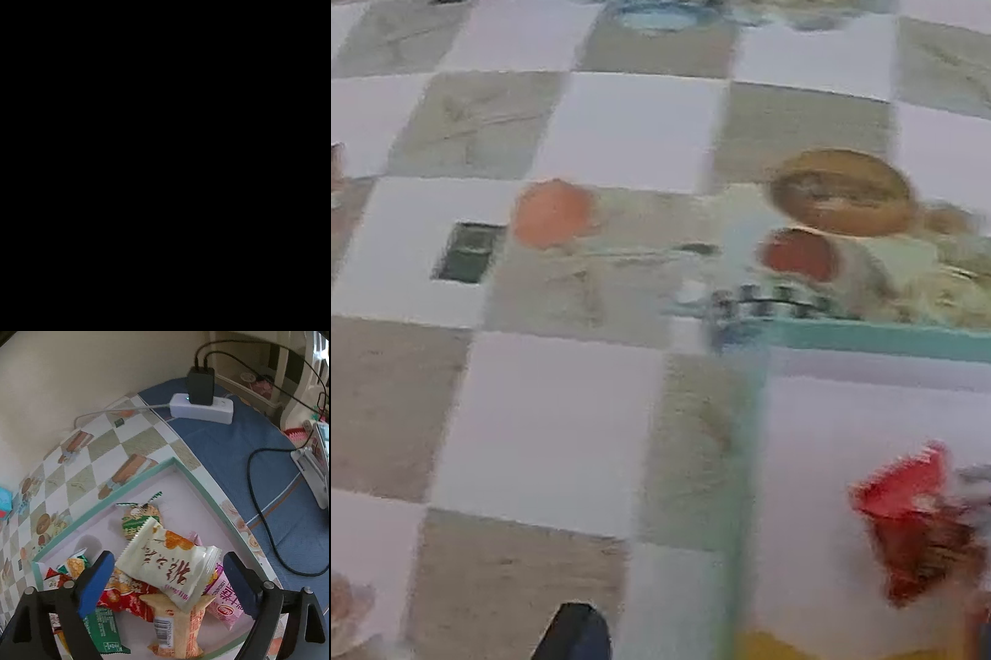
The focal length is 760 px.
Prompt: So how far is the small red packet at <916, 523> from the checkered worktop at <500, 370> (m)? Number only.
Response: 0.138

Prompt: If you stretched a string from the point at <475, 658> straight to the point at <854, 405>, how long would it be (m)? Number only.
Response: 0.135

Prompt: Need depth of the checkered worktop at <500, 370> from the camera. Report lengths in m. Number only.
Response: 0.242

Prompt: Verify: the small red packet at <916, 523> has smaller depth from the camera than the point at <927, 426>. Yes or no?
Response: Yes

